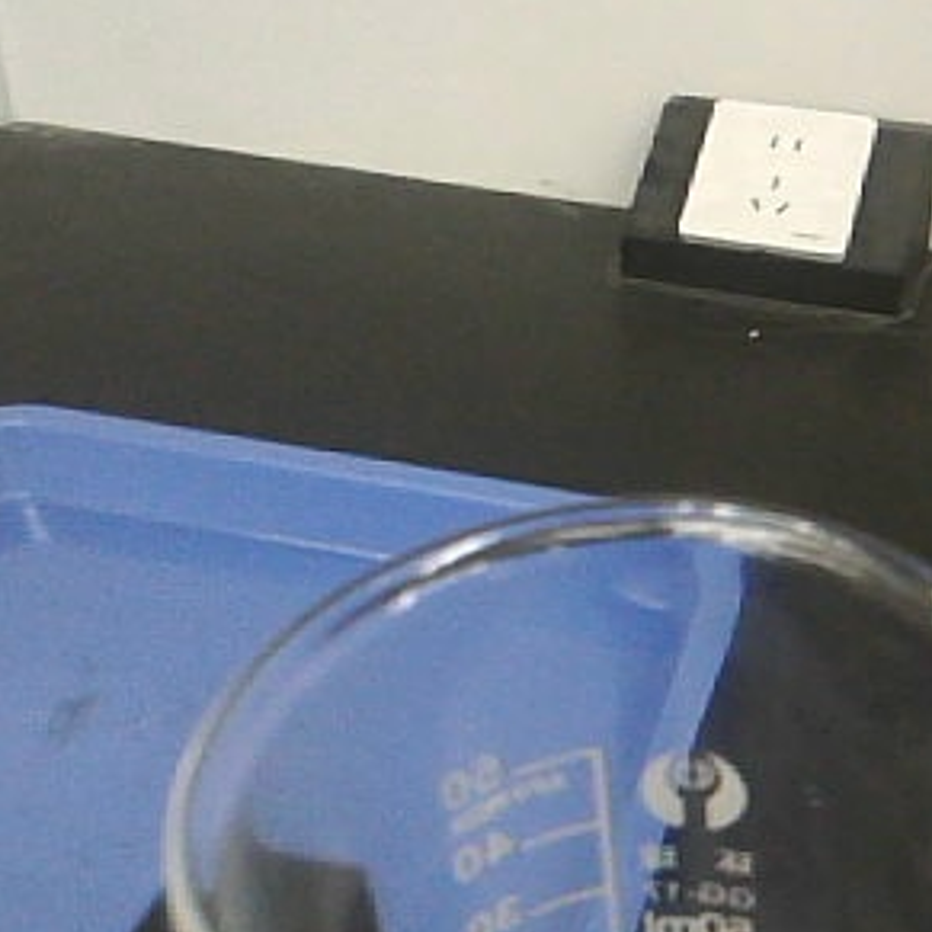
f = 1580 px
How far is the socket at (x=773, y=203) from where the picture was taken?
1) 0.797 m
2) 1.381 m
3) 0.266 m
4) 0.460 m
1
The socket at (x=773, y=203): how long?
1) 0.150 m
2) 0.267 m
1
